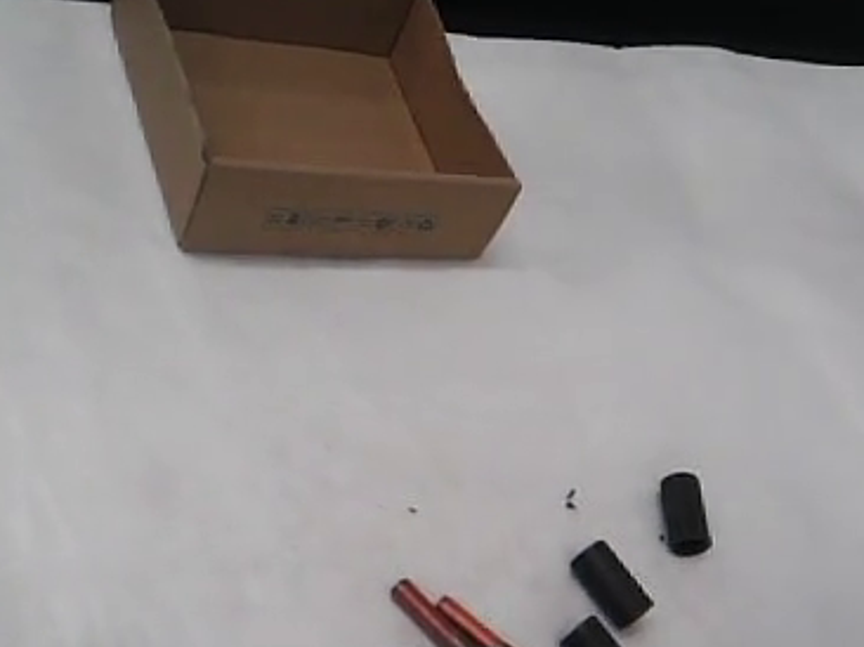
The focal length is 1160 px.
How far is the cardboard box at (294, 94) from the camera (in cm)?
53.3
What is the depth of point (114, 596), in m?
0.39
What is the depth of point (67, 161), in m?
0.49
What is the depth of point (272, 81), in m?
0.56
